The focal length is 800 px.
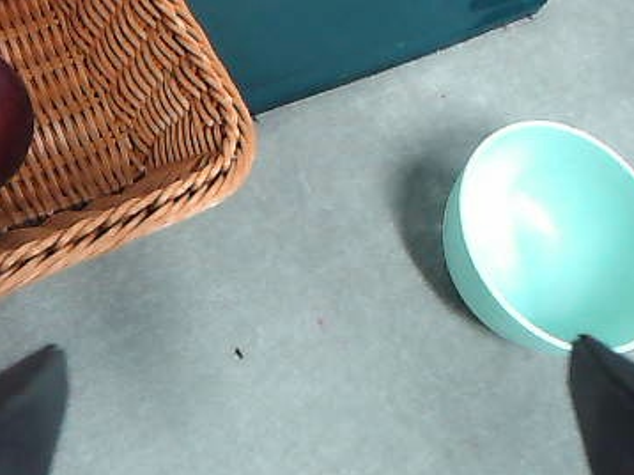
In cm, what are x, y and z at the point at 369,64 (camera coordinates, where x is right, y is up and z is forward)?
(3.0, 9.8, 44.9)

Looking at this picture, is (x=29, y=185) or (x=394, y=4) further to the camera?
(x=394, y=4)

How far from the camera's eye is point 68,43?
1.254ft

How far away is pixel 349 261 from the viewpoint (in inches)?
15.98

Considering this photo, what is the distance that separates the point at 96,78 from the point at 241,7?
9.7 cm

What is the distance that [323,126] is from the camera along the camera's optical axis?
1.405 ft

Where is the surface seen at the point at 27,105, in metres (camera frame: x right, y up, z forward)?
(-0.114, 0.052, 0.314)

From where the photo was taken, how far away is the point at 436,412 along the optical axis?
0.394 metres

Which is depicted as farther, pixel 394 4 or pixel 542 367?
pixel 394 4

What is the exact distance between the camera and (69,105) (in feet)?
1.224

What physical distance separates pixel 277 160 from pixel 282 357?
101 mm

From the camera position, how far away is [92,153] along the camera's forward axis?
0.369 meters

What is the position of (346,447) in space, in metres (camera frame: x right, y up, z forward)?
(0.013, -0.094, 0.372)

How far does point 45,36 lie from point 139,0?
0.190 ft

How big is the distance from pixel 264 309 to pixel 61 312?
0.091 metres

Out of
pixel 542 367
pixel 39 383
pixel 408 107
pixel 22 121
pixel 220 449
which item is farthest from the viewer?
pixel 408 107

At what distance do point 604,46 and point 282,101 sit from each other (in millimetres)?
246

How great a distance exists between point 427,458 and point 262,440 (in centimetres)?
8.0

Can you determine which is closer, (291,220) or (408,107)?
(291,220)

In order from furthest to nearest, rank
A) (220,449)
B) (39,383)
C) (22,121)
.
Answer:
(220,449) → (22,121) → (39,383)

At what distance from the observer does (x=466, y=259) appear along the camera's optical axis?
37.3 cm

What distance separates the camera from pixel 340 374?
1.257ft

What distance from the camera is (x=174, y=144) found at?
0.357m
